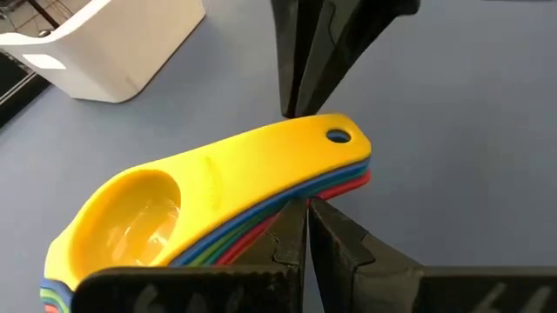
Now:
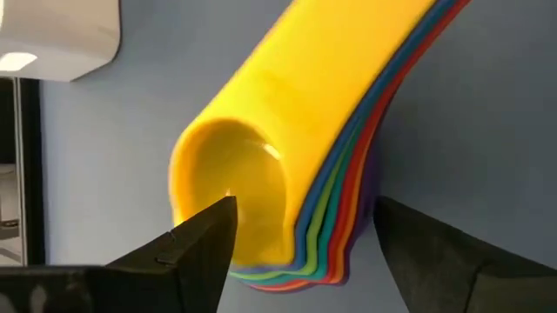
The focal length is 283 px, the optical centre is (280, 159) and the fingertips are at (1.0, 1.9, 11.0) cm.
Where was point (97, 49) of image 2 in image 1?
[112, 90]
